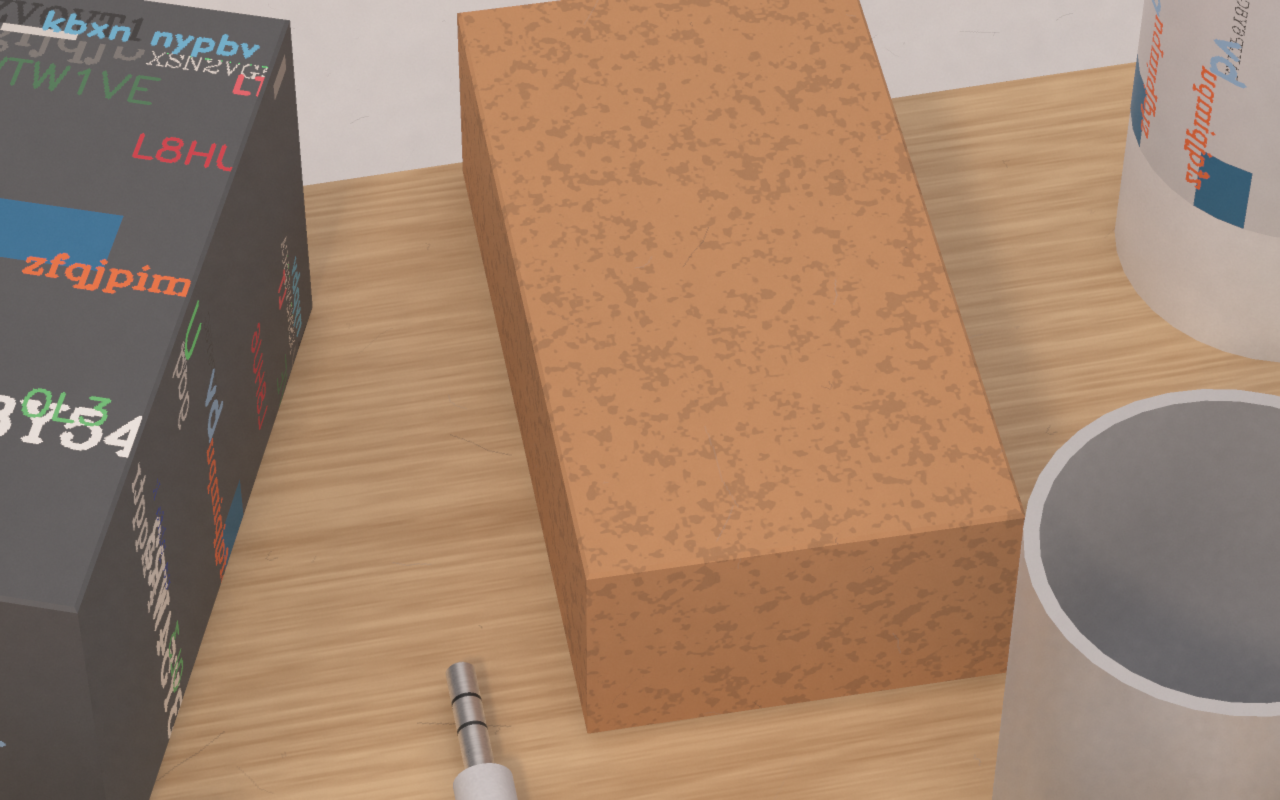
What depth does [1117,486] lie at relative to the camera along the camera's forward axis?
2.672 ft

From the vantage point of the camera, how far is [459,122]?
79.75 inches

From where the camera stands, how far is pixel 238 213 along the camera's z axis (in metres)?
0.864

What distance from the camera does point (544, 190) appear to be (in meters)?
0.905

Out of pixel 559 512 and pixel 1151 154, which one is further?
pixel 1151 154

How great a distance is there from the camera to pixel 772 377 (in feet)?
2.853

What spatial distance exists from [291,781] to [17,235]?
0.126 m

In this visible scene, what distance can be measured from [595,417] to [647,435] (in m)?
0.012

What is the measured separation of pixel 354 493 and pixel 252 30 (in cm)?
10.6

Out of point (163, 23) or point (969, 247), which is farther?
point (969, 247)

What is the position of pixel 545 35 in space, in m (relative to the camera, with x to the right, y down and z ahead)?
(-0.021, -0.082, 0.938)

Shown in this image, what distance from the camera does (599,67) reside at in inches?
36.65

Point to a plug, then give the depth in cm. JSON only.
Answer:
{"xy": [475, 741], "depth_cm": 86.0}

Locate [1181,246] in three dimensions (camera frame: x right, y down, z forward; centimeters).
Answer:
(12.1, -3.4, 93.2)

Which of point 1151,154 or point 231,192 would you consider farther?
point 1151,154

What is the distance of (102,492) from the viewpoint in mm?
798

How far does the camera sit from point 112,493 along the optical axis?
0.797 metres

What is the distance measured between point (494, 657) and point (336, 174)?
113.2 centimetres
